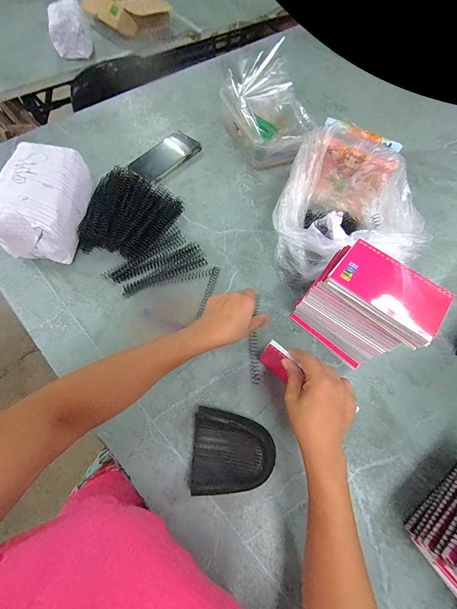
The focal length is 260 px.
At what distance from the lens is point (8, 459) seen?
0.775 feet

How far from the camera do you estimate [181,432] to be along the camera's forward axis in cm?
36.9

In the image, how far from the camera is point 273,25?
1.412 meters

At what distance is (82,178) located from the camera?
45.4 centimetres

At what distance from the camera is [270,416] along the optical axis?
380 millimetres

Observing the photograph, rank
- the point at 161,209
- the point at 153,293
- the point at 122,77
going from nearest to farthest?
the point at 153,293 → the point at 161,209 → the point at 122,77

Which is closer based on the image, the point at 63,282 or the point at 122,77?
the point at 63,282

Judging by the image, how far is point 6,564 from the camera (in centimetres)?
16.3

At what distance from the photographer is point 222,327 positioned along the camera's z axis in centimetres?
36.2

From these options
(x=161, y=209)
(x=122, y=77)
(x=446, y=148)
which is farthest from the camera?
(x=122, y=77)

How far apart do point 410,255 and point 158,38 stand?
1.421 metres

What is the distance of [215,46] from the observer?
1207 mm

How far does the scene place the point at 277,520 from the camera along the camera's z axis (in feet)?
1.088

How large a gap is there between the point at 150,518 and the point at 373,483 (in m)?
0.287

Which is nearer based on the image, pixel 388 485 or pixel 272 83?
pixel 388 485

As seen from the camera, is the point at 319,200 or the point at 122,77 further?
the point at 122,77

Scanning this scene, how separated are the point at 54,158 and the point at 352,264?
19.46 inches

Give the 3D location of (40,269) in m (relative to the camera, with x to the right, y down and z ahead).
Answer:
(-0.331, -0.061, 0.464)

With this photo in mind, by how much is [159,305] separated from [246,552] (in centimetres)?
35.2

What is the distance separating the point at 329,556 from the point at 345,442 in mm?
151

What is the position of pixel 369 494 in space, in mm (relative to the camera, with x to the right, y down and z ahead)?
(186, 250, 346)

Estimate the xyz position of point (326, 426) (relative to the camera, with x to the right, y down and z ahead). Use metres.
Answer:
(0.103, 0.128, 0.277)

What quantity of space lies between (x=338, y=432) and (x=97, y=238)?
472 millimetres
